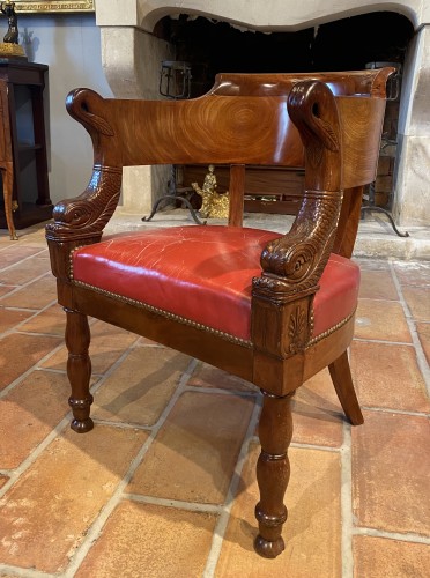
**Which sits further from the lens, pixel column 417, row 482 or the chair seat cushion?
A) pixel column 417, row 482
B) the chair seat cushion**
A

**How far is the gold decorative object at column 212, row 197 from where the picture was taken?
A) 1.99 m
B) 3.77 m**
B

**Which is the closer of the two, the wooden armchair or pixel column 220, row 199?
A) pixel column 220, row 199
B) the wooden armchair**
B

